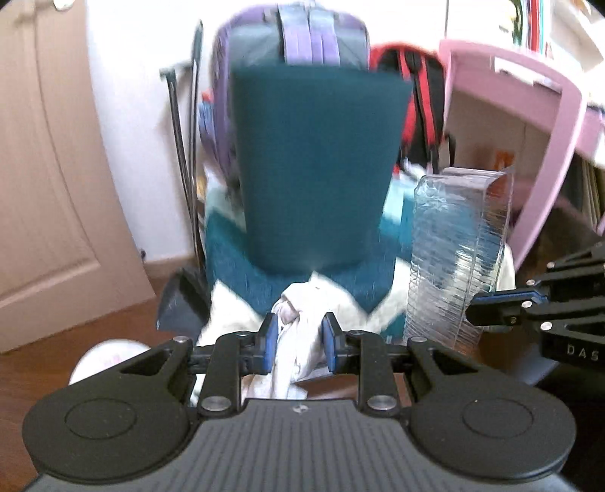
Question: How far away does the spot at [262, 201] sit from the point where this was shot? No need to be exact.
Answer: 33 cm

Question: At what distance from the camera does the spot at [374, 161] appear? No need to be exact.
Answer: 31 cm

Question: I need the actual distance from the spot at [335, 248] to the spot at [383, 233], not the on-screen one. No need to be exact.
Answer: 15 cm

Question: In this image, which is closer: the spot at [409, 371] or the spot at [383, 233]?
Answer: the spot at [409, 371]

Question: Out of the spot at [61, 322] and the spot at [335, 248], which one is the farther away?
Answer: the spot at [61, 322]

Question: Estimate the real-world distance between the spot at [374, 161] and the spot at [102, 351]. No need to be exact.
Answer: 66 cm

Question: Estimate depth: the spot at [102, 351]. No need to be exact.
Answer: 50 cm

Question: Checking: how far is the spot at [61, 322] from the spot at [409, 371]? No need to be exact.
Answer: 103 cm

